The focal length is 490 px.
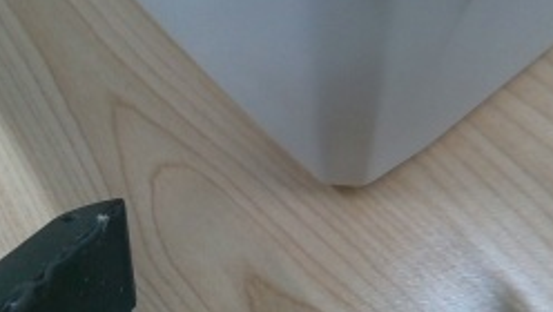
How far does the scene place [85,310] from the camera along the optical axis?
74mm

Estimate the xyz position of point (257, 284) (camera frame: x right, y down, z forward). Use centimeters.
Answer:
(-0.5, 3.3, 12.2)

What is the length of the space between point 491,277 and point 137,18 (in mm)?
139

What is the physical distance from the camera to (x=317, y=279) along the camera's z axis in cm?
12.0

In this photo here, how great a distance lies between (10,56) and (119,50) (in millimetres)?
37

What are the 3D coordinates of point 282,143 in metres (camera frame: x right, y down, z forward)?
(0.002, -0.003, 0.136)

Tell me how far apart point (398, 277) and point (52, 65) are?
0.128m

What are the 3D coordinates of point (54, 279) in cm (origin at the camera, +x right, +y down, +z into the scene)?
(-3.0, 1.7, 6.7)

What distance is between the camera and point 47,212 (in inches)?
5.45

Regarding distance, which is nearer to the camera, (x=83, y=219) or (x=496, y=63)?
(x=83, y=219)

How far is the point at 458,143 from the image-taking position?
0.134 metres

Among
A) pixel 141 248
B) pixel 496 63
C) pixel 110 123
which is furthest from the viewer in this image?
pixel 110 123

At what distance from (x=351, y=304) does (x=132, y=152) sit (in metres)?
0.076

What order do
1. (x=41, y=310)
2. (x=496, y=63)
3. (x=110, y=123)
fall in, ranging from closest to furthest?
(x=41, y=310), (x=496, y=63), (x=110, y=123)

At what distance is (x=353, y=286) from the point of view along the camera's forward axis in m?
0.118

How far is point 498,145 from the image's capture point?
133 mm

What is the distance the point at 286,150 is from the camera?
137 millimetres

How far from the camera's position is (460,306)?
113mm

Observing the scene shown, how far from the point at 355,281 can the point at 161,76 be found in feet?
0.291

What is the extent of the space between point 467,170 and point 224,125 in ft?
0.233

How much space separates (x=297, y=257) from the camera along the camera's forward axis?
0.124m

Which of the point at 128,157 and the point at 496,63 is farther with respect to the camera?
the point at 128,157

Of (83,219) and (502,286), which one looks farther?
(502,286)
